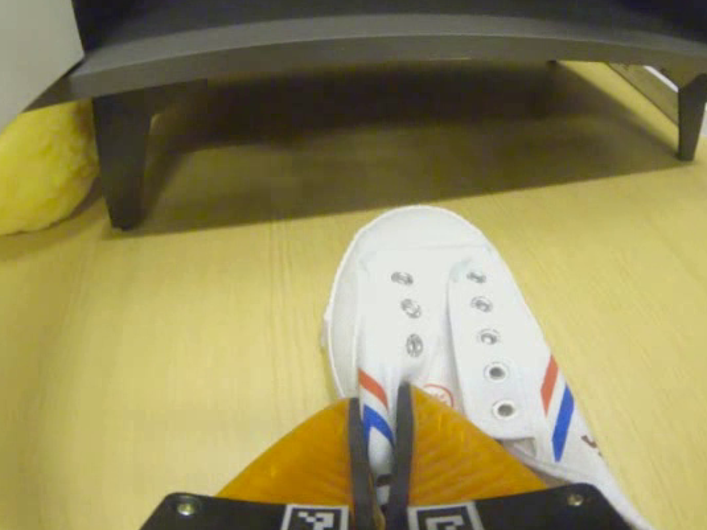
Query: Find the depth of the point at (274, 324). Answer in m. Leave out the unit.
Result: 0.195
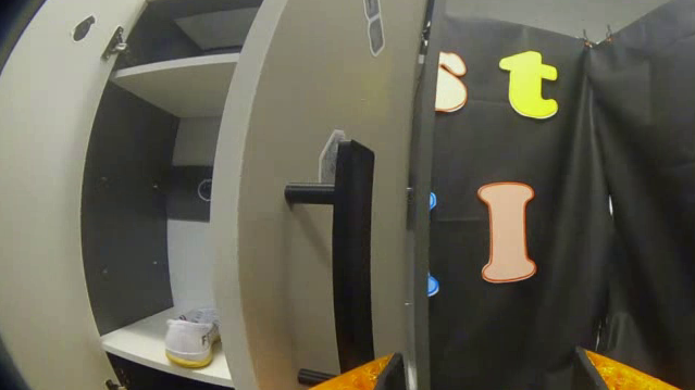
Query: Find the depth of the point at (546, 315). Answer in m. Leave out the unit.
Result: 0.841
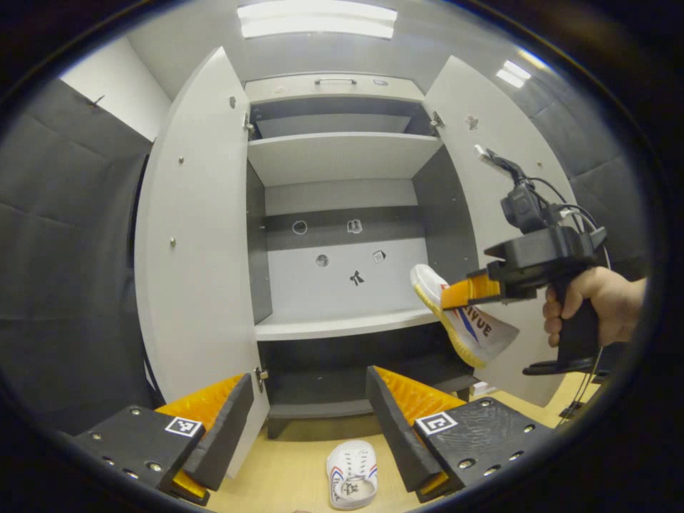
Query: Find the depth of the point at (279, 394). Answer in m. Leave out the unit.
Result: 0.445
